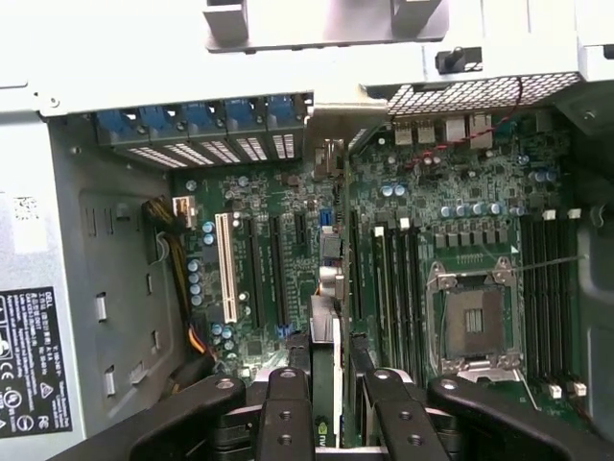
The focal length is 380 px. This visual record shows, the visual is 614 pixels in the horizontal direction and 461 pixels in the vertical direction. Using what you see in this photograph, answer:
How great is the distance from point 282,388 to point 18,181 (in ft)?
0.475

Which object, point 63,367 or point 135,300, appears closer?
point 63,367

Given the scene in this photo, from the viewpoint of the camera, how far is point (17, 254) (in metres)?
0.159

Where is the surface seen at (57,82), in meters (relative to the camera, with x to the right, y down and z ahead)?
(-0.101, -0.062, 0.152)

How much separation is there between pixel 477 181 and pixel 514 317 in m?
0.117

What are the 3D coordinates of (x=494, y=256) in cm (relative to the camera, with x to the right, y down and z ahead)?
(15.5, 1.8, 30.9)

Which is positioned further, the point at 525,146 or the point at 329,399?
the point at 525,146

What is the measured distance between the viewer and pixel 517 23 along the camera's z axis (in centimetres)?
32.1

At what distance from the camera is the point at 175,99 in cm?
15.2

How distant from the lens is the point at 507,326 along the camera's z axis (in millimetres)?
312

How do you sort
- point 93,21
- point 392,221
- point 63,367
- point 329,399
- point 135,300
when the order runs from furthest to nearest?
point 93,21 > point 392,221 > point 135,300 > point 63,367 > point 329,399

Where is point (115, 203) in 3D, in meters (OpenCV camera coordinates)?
(-0.107, -0.018, 0.211)

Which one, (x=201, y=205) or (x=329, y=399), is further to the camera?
(x=201, y=205)

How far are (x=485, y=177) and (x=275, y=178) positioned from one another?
17.1cm

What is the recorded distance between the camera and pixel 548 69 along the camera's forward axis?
0.156 metres

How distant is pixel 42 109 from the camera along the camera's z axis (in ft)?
0.503

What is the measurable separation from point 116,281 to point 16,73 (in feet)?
0.349

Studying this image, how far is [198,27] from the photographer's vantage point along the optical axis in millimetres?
313

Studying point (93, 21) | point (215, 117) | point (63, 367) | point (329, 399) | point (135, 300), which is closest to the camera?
point (329, 399)

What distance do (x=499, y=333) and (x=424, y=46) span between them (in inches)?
9.76

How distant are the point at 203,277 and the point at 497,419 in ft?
0.823

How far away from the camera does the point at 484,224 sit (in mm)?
306

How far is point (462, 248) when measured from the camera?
1.009 feet
